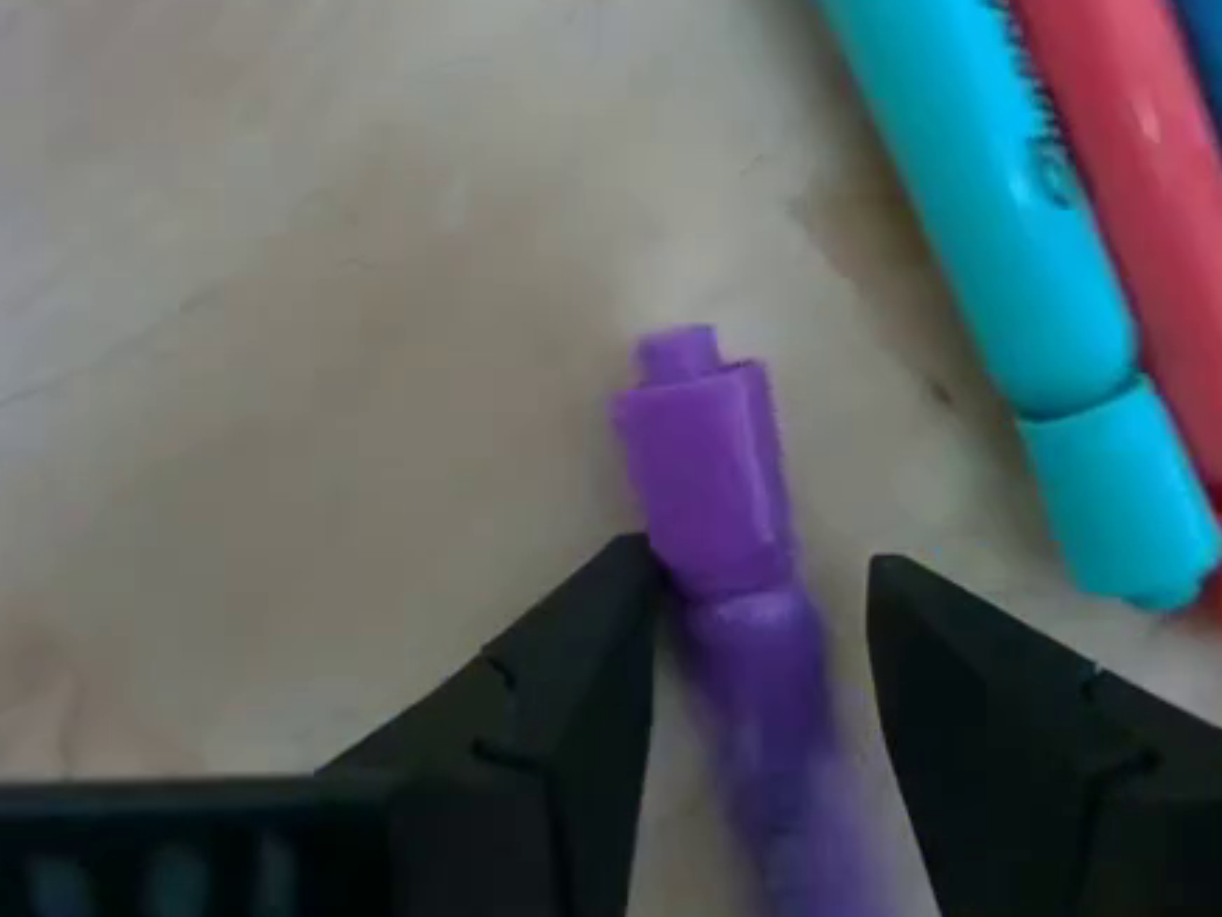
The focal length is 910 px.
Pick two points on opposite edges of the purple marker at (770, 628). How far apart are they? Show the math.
True span: about 1.6 cm
Endpoints: (685, 648), (819, 618)
Apparent span = sqrt((819 - 685)^2 + (648 - 618)^2) = 137 px
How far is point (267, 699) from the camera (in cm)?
10.3
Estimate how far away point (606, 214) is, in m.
0.10
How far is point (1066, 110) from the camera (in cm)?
10.1
